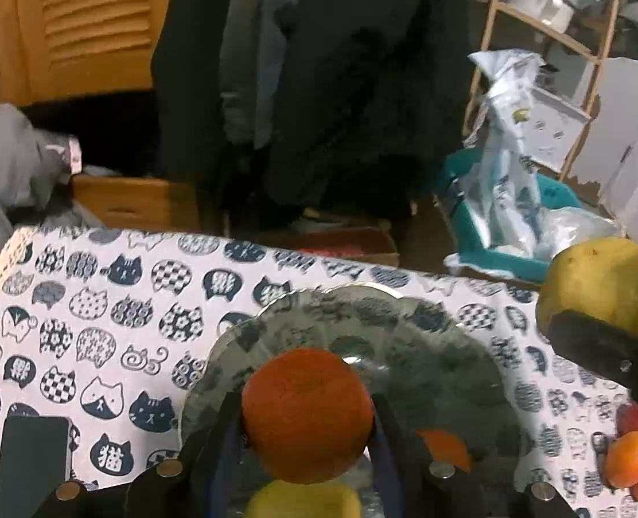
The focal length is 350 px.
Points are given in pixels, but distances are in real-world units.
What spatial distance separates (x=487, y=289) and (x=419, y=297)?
0.274ft

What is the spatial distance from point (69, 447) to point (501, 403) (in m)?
0.35

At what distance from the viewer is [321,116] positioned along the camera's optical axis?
0.43 meters

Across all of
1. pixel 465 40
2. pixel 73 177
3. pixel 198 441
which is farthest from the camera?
pixel 73 177

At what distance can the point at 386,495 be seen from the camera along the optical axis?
0.07m

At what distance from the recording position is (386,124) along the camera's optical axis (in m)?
0.53

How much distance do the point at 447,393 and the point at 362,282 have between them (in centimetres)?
13.1

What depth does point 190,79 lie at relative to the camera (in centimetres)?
43.1

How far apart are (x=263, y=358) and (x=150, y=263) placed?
149 millimetres

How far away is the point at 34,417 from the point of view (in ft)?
0.66

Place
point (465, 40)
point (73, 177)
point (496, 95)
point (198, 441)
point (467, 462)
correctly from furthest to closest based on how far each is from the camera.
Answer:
1. point (73, 177)
2. point (465, 40)
3. point (496, 95)
4. point (467, 462)
5. point (198, 441)

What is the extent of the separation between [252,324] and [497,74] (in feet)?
1.42

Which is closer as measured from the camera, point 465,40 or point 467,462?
point 467,462

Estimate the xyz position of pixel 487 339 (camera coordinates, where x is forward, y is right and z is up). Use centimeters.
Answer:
(30.7, 16.4, -7.3)

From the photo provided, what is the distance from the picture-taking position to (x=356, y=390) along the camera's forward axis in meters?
0.10

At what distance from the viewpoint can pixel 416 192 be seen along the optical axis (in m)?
0.61

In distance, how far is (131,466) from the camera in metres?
0.21

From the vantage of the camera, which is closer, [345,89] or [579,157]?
[345,89]

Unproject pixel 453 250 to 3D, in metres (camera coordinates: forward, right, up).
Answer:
(0.506, 0.203, 0.017)

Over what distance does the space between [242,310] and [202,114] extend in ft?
1.05

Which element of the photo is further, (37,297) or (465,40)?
(465,40)

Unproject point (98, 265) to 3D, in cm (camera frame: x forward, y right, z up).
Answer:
(31.3, -22.6, 0.0)

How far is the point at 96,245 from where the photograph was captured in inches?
12.69
